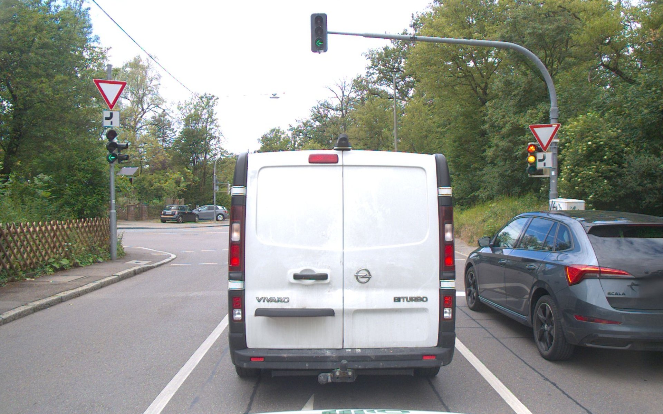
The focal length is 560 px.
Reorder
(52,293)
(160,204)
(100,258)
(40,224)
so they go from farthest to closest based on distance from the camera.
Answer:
(160,204) > (100,258) > (40,224) > (52,293)

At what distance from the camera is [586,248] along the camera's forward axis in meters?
5.33

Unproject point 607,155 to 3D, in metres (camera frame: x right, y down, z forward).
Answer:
(8.92, -1.53, 18.39)

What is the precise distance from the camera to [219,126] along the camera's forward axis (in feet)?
221

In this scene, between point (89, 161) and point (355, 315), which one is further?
point (89, 161)

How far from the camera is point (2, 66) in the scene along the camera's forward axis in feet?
42.9

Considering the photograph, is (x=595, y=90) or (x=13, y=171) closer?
(x=13, y=171)

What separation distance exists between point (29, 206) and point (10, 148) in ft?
8.46

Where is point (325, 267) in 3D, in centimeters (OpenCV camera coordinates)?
(-9, 46, 425)

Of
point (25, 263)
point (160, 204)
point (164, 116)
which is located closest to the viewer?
point (25, 263)

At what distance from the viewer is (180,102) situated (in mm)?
67809

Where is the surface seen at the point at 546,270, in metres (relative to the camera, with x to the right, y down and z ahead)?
(2.22, 0.68, 5.89)

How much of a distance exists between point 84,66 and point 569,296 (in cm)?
1503

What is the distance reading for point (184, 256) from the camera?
1731 centimetres

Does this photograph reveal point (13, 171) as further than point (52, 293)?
Yes

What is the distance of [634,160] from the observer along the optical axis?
17998mm

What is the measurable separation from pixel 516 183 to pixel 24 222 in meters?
22.0

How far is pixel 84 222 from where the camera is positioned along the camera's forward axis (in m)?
14.9

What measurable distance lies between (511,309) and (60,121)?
13.3 metres

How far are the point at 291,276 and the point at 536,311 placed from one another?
3.13 metres

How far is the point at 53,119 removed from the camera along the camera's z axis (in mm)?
15197

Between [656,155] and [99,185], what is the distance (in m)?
17.0

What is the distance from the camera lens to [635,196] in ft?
65.1
